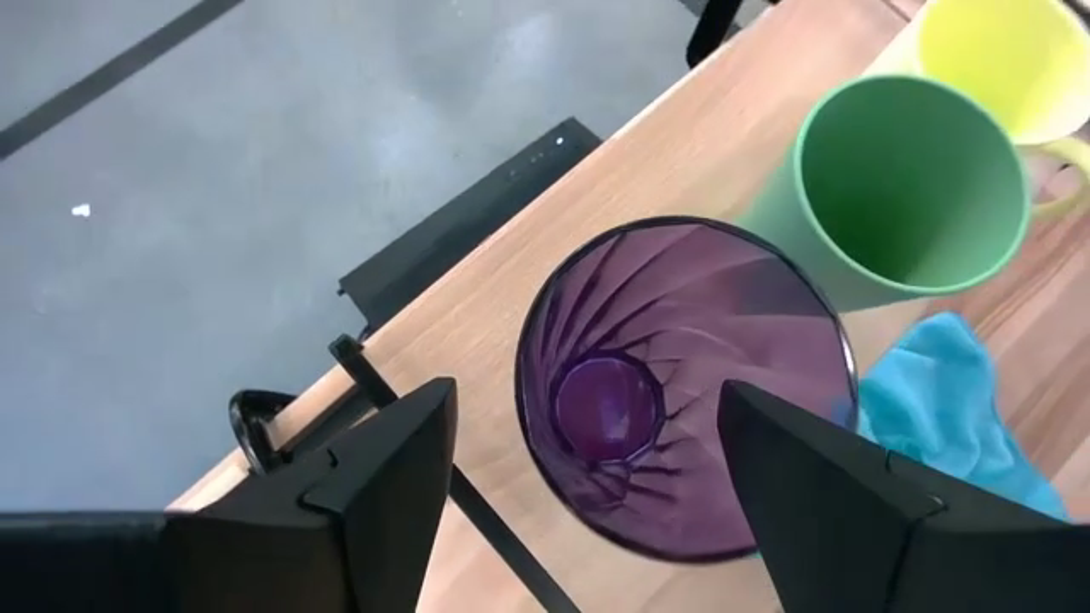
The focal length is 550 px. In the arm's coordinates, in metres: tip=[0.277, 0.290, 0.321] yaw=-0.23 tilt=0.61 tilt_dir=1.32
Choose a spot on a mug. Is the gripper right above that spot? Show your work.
Mug: pixel (891, 206)
Spot straight below the gripper: (565, 440)
Gap right in the picture ≈ 0.143 m
Gap up in the picture ≈ 0.098 m
Picture right, in the arm's axes = (cos(yaw), sin(yaw)) = (cos(-0.23), sin(-0.23)) = (0.974, -0.228)
Picture up, in the arm's axes = (-sin(yaw), cos(yaw)) = (0.228, 0.974)
Move = gap right × picture right + gap up × picture up = 0.143 × (0.974, -0.228) + 0.098 × (0.228, 0.974) = (0.162, 0.063) m
Goal = tip + move = (0.277, 0.290) + (0.162, 0.063) = (0.439, 0.353) m
Distance to move = √(0.162² + 0.063²) = 0.174 m
Lined up (within 0.02 m)? 0.174 ≥ 0.02, so no
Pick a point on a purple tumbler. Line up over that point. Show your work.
Purple tumbler: pixel (675, 309)
Spot straight below the gripper: (565, 440)
Gap right in the picture ≈ 0.039 m
Gap up in the picture ≈ 0.045 m
Picture right, in the arm's axes = (cos(yaw), sin(yaw)) = (cos(-0.23), sin(-0.23)) = (0.974, -0.228)
Picture up, in the arm's axes = (-sin(yaw), cos(yaw)) = (0.228, 0.974)
Move = gap right × picture right + gap up × picture up = 0.039 × (0.974, -0.228) + 0.045 × (0.228, 0.974) = (0.048, 0.035) m
Goal = tip + move = (0.277, 0.290) + (0.048, 0.035) = (0.325, 0.325) m
Distance to move = √(0.048² + 0.035²) = 0.059 m
Lined up before moving (within 0.02 m)? 0.059 ≥ 0.02, so no
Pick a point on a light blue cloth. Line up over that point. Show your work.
Light blue cloth: pixel (929, 416)
Spot straight below the gripper: (565, 440)
Gap right in the picture ≈ 0.285 m
Gap up in the picture ≈ 0.020 m
Picture right, in the arm's axes = (cos(yaw), sin(yaw)) = (cos(-0.23), sin(-0.23)) = (0.974, -0.228)
Picture up, in the arm's axes = (-sin(yaw), cos(yaw)) = (0.228, 0.974)
Move = gap right × picture right + gap up × picture up = 0.285 × (0.974, -0.228) + 0.020 × (0.228, 0.974) = (0.282, -0.045) m
Goal = tip + move = (0.277, 0.290) + (0.282, -0.045) = (0.559, 0.245) m
Distance to move = √(0.282² + (-0.045)²) = 0.286 m
Lined up before moving (within 0.02 m)? 0.286 ≥ 0.02, so no
